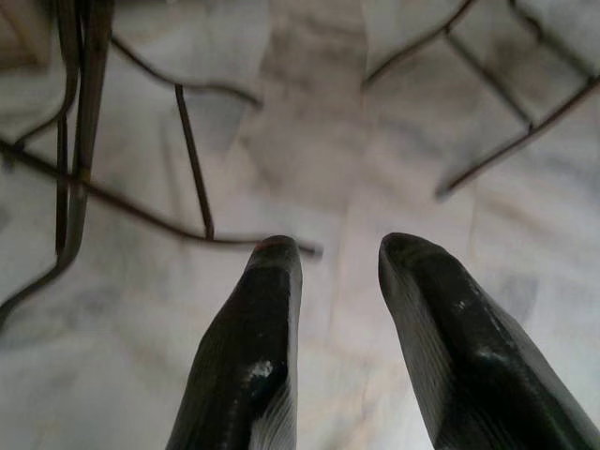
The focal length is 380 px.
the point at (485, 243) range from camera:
81 centimeters.
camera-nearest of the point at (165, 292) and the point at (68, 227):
The point at (68, 227).
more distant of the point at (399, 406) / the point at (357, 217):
The point at (357, 217).
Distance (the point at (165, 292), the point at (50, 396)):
30 centimeters.
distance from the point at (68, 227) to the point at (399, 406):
64 centimeters.
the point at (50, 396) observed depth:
75 centimeters.
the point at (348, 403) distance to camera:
67 centimeters.
